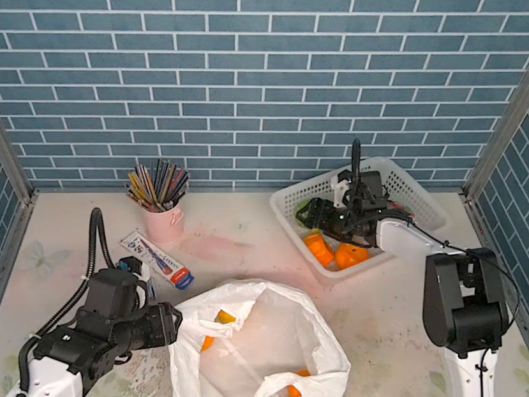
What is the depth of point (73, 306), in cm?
63.0
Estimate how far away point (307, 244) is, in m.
1.016
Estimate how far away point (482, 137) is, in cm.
115.2
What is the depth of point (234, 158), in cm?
119.1
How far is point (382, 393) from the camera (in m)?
0.899
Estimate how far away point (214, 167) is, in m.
1.211
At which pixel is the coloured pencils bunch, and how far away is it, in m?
(160, 185), 1.072 m
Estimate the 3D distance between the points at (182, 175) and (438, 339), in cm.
63.0
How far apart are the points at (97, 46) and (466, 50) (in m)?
0.767
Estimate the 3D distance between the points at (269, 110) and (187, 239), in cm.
36.0
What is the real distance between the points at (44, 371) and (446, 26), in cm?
94.0
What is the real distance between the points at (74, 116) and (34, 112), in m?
0.090
